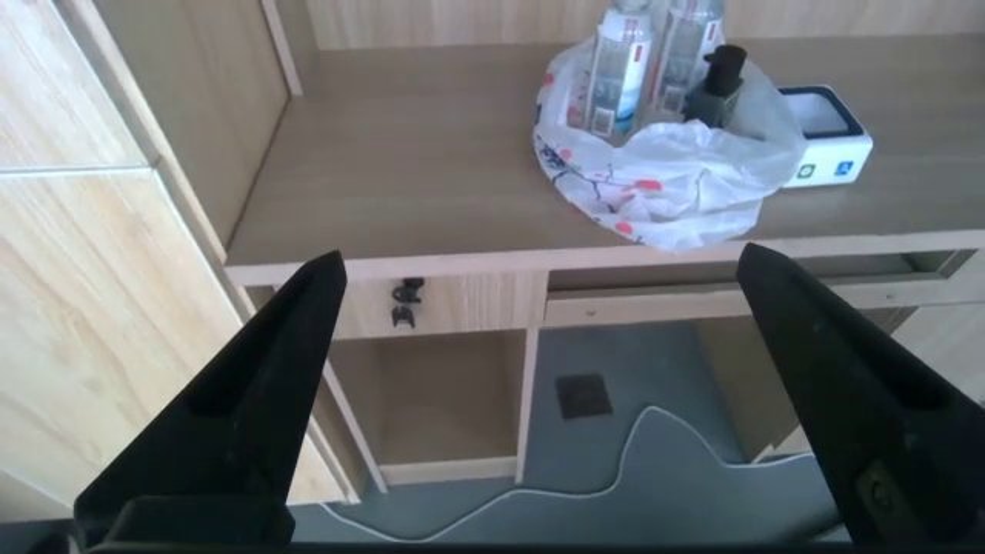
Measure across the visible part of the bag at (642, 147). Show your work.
Physical size ~ 25.9 cm
Edge pixels: (534, 134), (797, 167)
Size in pixels = sqrt((797 - 534)**2 + (167 - 134)**2) = 265 px
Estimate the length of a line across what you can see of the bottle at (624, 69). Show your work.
Physical size ~ 5.5 cm
Edge pixels: (591, 64), (646, 73)
Size in pixels = sqrt((646 - 591)**2 + (73 - 64)**2) = 56 px
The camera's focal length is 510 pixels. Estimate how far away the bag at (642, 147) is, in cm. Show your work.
Distance = focal length * physical size / size in pixels = 510 * 25.9 / 265 = 49.8 cm
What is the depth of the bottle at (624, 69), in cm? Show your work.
Distance = focal length * physical size / size in pixels = 510 * 5.5 / 56 = 50.1 cm
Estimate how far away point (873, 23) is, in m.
0.813
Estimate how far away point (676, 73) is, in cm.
54.9
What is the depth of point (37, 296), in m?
0.488
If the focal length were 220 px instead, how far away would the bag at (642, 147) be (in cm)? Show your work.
Distance = focal length * physical size / size in pixels = 220 * 25.9 / 265 = 21.5 cm
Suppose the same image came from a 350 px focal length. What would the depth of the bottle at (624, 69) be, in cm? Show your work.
Distance = focal length * physical size / size in pixels = 350 * 5.5 / 56 = 34.4 cm
